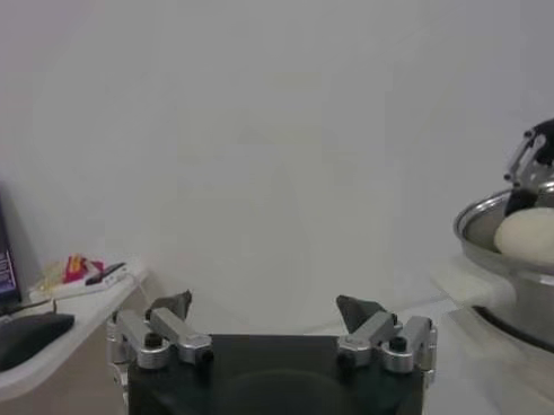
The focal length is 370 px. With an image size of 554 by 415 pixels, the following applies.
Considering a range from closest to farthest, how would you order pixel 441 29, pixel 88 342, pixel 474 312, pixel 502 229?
1. pixel 502 229
2. pixel 474 312
3. pixel 441 29
4. pixel 88 342

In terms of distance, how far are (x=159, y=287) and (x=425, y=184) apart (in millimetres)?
514

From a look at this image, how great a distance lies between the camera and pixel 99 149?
651mm

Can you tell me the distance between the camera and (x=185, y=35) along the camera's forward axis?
2.010ft

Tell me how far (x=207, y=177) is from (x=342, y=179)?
0.237 metres

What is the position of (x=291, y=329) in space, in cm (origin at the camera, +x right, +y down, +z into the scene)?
(2.6, 22.9, 69.8)

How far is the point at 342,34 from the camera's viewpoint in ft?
1.988

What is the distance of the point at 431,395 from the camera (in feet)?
1.558

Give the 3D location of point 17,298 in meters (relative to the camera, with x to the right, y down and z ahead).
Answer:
(-0.489, 0.171, 0.659)

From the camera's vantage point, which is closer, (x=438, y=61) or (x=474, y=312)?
(x=474, y=312)

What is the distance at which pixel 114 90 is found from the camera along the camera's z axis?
63.3cm

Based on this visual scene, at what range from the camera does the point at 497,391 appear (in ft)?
1.332

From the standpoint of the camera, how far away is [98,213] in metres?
0.672

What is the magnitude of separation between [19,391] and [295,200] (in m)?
0.466

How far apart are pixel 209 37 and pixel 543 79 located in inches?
21.00

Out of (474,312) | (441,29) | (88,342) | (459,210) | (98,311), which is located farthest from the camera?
(88,342)

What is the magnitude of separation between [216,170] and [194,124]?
0.289ft

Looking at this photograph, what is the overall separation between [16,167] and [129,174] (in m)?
0.223

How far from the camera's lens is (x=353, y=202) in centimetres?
65.5

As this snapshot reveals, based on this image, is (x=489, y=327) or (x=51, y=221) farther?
(x=51, y=221)

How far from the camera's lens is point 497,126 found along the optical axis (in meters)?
0.622

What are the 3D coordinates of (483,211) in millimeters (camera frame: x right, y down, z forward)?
(237, 5, 443)

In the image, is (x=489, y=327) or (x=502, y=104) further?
(x=502, y=104)
